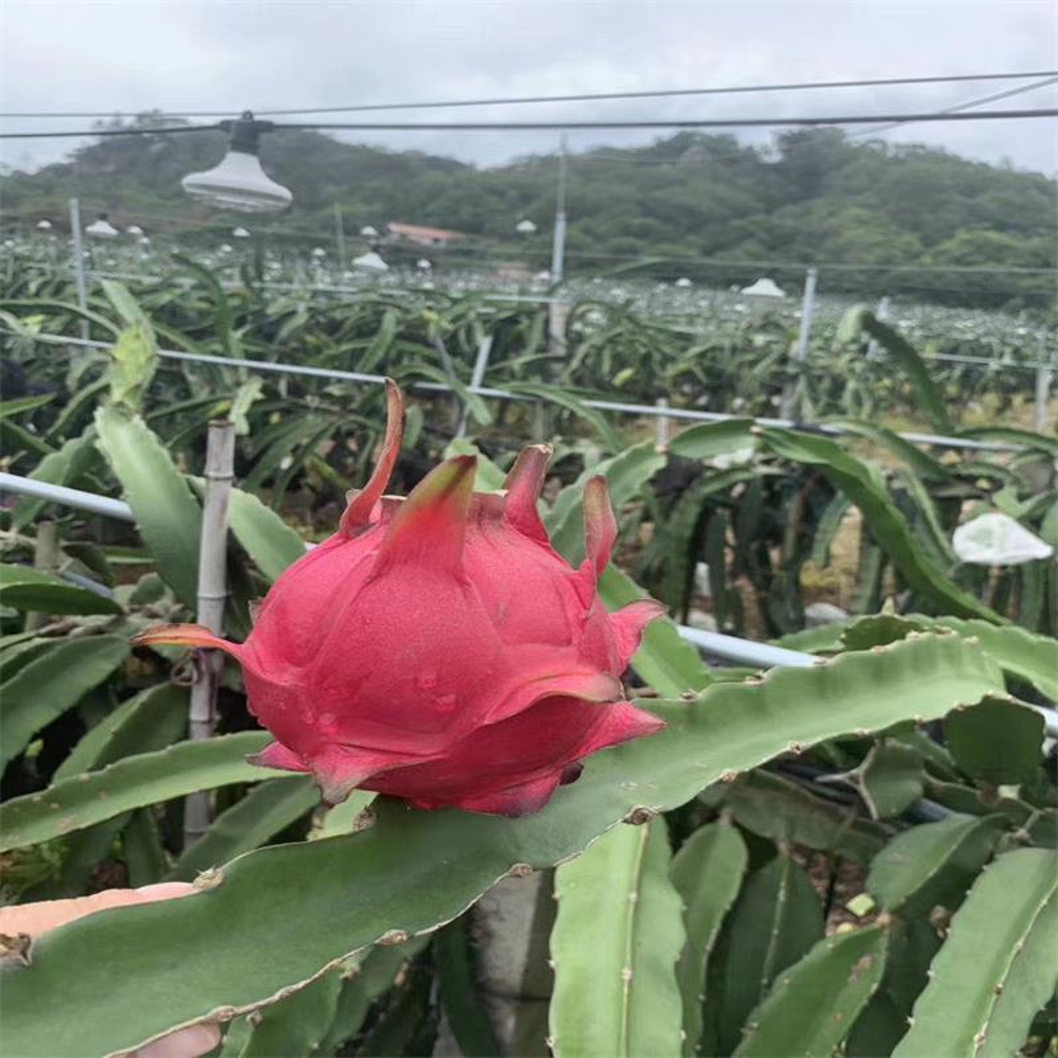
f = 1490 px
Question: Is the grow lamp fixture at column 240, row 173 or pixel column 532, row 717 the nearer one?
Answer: The closer one is pixel column 532, row 717.

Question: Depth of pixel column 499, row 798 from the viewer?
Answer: Its depth is about 555 mm.

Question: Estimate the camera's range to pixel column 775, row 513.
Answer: It's about 1741 mm away.

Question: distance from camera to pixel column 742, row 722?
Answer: The depth is 712 mm.

